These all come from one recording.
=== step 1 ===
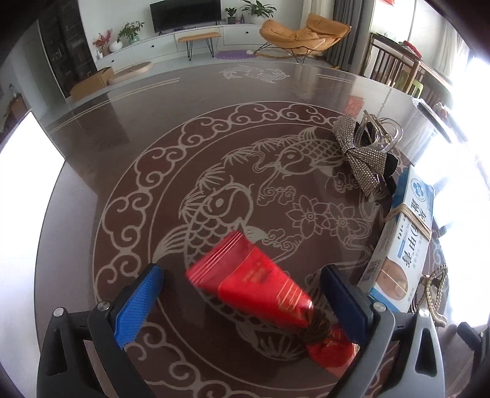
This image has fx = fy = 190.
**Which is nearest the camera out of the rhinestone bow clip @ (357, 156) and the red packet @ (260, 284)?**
The red packet

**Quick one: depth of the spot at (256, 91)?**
220mm

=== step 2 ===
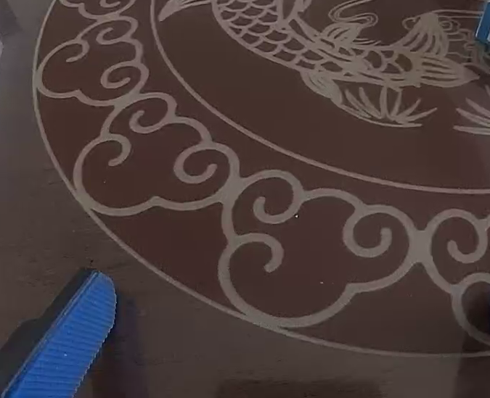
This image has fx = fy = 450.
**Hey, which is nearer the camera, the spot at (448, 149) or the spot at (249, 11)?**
The spot at (448, 149)

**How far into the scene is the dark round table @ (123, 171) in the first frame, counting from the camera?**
156mm

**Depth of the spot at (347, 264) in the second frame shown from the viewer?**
121mm

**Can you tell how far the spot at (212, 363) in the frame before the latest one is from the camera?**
87mm

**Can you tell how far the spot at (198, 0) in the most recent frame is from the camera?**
181mm

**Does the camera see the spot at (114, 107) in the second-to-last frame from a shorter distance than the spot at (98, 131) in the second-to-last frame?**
Nope

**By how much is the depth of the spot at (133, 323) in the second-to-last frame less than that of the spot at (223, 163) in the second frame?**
73mm

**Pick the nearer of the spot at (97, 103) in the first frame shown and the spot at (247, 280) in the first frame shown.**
The spot at (247, 280) in the first frame shown

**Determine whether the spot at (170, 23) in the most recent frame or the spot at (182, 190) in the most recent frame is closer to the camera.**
The spot at (182, 190) in the most recent frame

